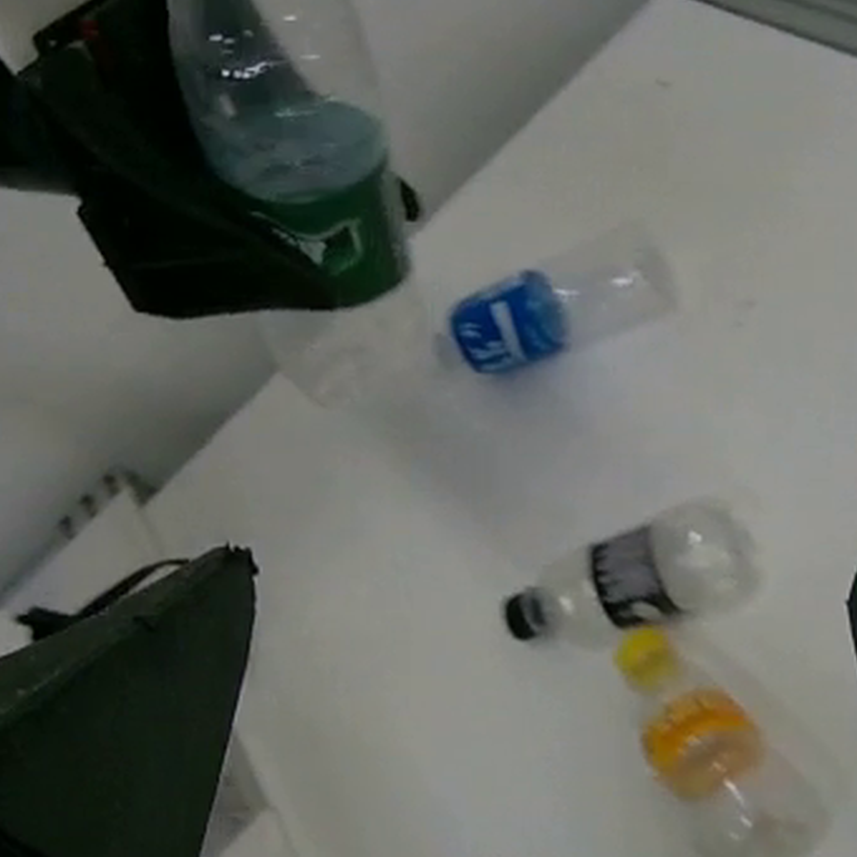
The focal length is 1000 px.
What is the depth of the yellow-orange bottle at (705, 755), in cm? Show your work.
Physical size ≈ 5.5 cm
Opposite edges: (668, 787), (749, 719)
Size in the image = √((749 − 668)² + (787 − 719)²) = 106 px
Distance from the camera = focal length × physical size / size in the image = 1000 × 5.5 / 106 = 51.9 cm
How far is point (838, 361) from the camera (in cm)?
64.1
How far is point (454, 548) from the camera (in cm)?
71.1
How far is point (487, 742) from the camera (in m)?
0.619
